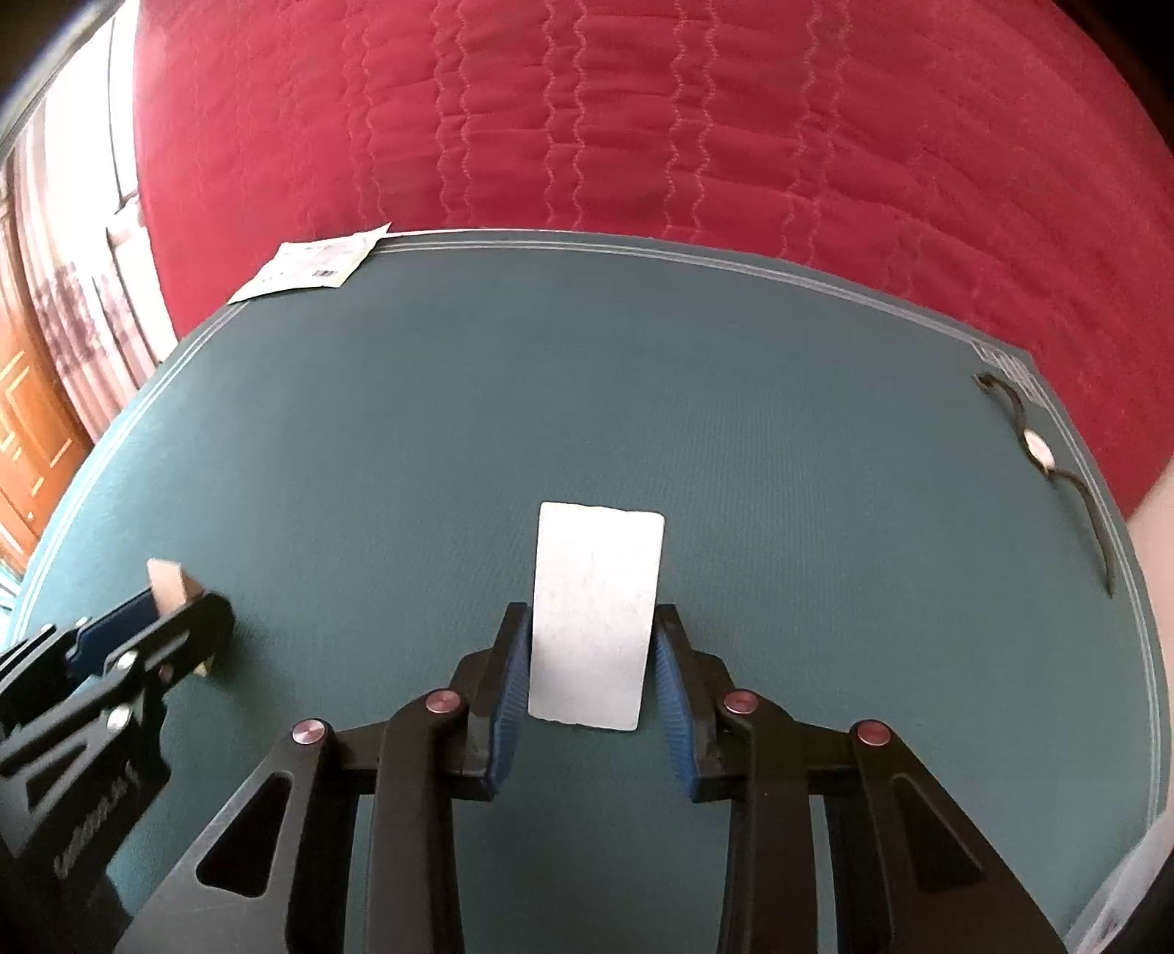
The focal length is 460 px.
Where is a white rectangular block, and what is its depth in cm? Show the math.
Location: (596, 568)
Edges: (534, 610), (651, 622)
Size in the image = sqrt((651 - 534)^2 + (622 - 610)^2) = 118 px
Physical size ≈ 2.9 cm
Depth = focal length * physical size / size in the image = 460 * 2.9 / 118 = 11.3 cm
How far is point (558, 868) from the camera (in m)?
0.09
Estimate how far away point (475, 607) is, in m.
0.14
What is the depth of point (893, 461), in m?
0.18
